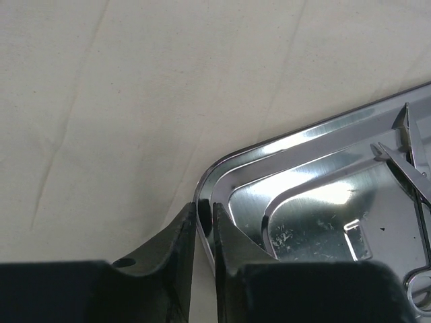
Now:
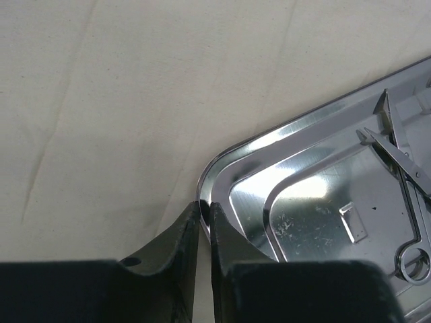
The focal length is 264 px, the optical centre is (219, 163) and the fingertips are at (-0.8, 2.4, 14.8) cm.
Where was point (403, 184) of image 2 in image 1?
[418, 206]
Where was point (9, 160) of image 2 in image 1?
[21, 169]
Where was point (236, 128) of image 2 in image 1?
[237, 139]
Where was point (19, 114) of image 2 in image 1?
[30, 126]
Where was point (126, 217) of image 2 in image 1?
[126, 227]
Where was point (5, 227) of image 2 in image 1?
[17, 232]
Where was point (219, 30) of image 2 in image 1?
[221, 41]
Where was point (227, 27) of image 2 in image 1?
[230, 38]
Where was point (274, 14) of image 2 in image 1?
[280, 23]
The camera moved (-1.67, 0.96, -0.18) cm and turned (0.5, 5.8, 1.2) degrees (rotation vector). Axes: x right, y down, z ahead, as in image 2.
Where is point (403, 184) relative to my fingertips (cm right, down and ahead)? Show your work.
In image 1: (418, 206)
Lens distortion: small
With the camera's turn undone = (418, 206) rotated by (-0.5, -5.8, -1.2) degrees = (380, 202)
Parallax in x = 380 − 403 = -23 px
Pixels from centre = 380 − 219 = 161 px
Depth = (focal length × move right − pixels from centre × move ahead) / parallax = (264 × (-1.67) − 161 × (-0.18)) / (-23) = (-440.88 − (-28.98)) / (-23) = -411.9 / (-23) = 17.9 cm
Right of the camera ≈ 12.7 cm
Down from the camera ≈ 1.4 cm
From the fingertips = (right, down, depth) − fingertips = (12.7, 1.4, 17.9) − (-0.8, 2.4, 14.8) = (13.5, -1.0, 3.1) cm
Would the fingertips close on that exact spot? no
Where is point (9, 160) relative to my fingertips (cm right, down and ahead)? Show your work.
In image 1: (21, 169)
Lens distortion: small
With the camera's turn undone = (21, 169) rotated by (-0.5, -5.8, -1.2) degrees = (-24, 177)
Parallax in x = -24 − 9 = -33 px
Pixels from centre = -24 − 219 = -243 px
Depth = (focal length × move right − pixels from centre × move ahead) / parallax = (264 × (-1.67) − (-243) × (-0.18)) / (-33) = (-440.88 − 43.74) / (-33) = -484.62 / (-33) = 14.7 cm
Right of the camera ≈ -11.9 cm
Down from the camera ≈ -0.2 cm
From the fingertips = (right, down, depth) − fingertips = (-11.9, -0.2, 14.7) − (-0.8, 2.4, 14.8) = (-11.1, -2.6, -0.1) cm
Would the fingertips close on that exact spot? no
